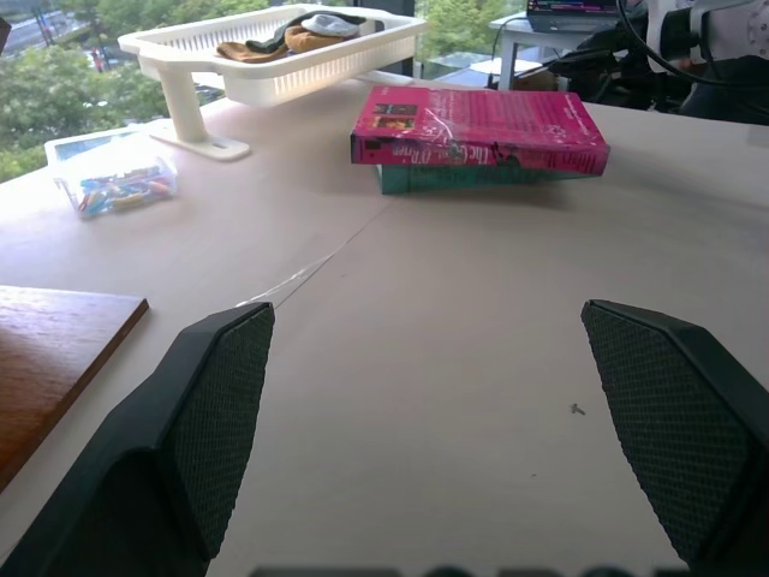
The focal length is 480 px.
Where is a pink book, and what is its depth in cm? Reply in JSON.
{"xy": [410, 125], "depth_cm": 44.8}
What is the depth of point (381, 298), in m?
0.323
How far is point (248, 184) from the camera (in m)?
0.467
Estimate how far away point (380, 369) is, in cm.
27.5
